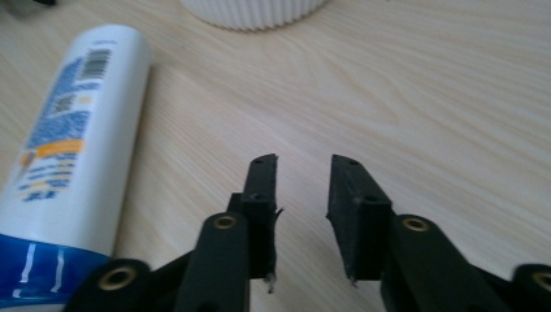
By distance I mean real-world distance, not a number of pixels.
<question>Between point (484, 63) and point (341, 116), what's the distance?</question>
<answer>9.9 cm</answer>
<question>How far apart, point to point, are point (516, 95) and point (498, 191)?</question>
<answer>6.6 cm</answer>
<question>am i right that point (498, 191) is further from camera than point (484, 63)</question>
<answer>no</answer>
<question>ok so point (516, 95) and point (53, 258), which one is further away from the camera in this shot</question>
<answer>point (516, 95)</answer>
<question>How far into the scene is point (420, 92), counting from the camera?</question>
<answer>17.0 cm</answer>
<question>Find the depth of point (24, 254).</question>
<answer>11.1 cm</answer>
